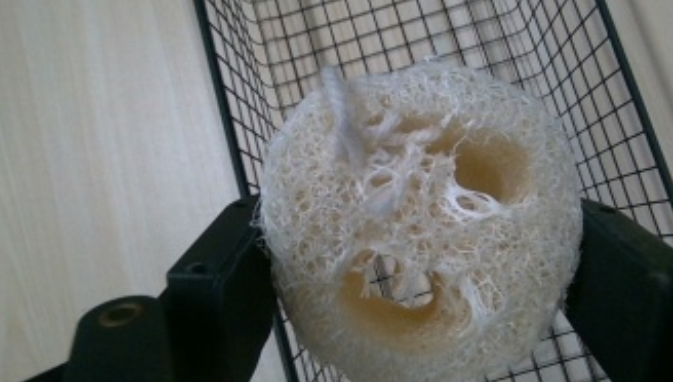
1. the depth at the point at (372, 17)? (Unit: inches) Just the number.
9.8
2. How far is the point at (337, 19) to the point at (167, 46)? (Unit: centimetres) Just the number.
10.0
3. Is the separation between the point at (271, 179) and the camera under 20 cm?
yes
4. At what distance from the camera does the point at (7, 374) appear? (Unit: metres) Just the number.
0.259
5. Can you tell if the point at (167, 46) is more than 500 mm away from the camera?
no
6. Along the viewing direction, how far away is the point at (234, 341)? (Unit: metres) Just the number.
0.073
